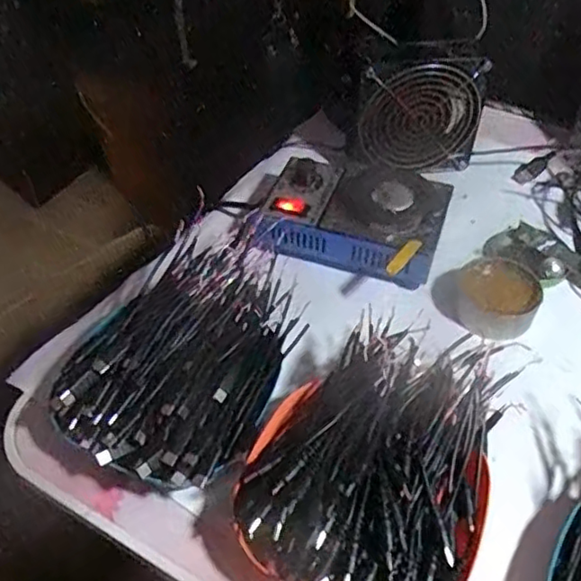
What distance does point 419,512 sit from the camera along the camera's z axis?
13.37 inches

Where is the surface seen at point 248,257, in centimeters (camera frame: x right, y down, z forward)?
(-3.1, -2.4, 46.3)

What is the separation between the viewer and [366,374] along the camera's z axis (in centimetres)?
38.5

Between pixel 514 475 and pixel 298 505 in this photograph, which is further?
pixel 514 475

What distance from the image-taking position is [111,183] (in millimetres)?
765

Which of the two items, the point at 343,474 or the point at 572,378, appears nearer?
the point at 343,474

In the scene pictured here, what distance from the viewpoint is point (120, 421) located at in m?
0.373

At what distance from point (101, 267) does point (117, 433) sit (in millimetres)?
499

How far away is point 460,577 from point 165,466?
0.571 ft

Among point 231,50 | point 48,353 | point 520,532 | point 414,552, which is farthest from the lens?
point 231,50

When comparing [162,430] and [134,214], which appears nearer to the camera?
[162,430]

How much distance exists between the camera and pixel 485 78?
21.86 inches

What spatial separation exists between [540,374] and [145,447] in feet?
0.948

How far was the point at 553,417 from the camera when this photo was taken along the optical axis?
1.428ft

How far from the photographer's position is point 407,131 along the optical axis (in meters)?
0.579

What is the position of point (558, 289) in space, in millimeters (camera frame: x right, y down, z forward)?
(216, -1, 504)

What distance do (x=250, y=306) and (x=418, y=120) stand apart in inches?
10.17

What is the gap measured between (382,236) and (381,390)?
6.54 inches

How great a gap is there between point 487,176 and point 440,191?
128 mm

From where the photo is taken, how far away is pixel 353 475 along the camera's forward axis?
339mm

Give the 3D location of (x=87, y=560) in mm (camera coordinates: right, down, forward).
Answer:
(-308, 410, 944)

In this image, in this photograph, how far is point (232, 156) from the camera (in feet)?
2.925

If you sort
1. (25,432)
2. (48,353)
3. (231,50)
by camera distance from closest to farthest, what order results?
(25,432)
(48,353)
(231,50)
